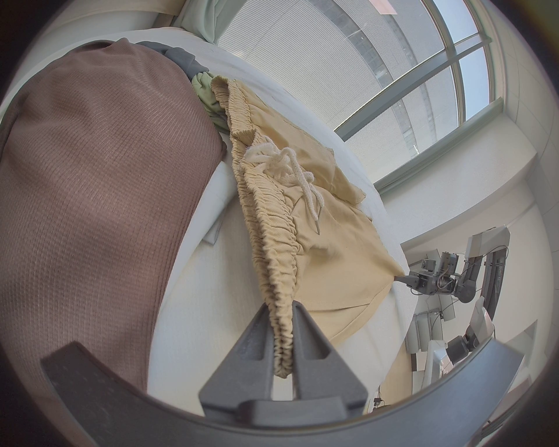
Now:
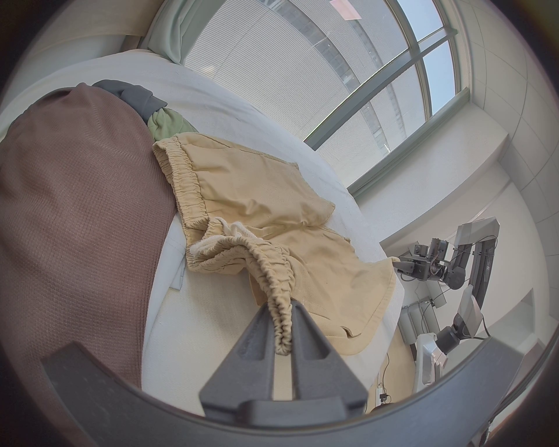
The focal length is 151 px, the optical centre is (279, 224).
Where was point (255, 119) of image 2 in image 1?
[288, 102]
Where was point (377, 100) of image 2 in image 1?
[409, 98]
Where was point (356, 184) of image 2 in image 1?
[382, 182]
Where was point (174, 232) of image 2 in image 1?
[217, 180]
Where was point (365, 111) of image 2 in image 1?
[397, 108]
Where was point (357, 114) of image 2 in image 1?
[388, 111]
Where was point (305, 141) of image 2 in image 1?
[335, 131]
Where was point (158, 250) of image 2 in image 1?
[198, 193]
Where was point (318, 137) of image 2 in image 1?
[346, 130]
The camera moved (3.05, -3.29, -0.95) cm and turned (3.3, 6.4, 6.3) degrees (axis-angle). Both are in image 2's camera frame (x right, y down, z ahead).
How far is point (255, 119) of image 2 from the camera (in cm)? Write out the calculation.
Same point in image 1: (288, 102)
Lens distortion: too large to triangulate
Estimated depth ≈ 62.8 cm
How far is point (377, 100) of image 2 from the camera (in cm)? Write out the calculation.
Same point in image 1: (409, 98)
Lens distortion: too large to triangulate
Estimated depth ≈ 106.2 cm
